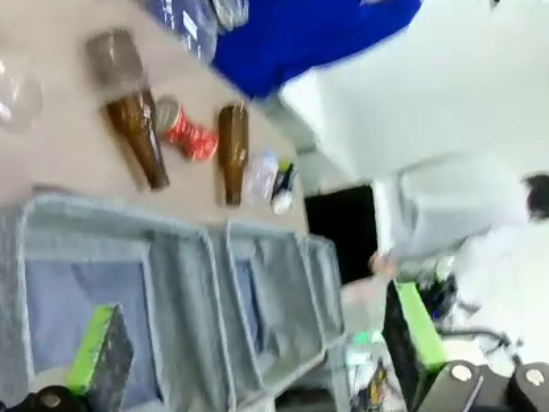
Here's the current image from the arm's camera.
The surface at (413,119) and the surface at (16,350) differ in depth, and the closer of them is the surface at (16,350).
The z-distance from the camera to the surface at (159,342) is 52.0 centimeters.
The camera sees the silver can at (283,186) at a depth of 105.7 centimeters.
Weighing the surface at (70,256) against the red can at (185,134) for camera distance, the nearer is the surface at (70,256).
The surface at (473,32) appears at a camera distance of 298.6 centimeters.
The distance between the lens and the surface at (283,209) is 106.0 centimeters.
Measured from the camera, the surface at (239,176) is 79.5 centimeters away.
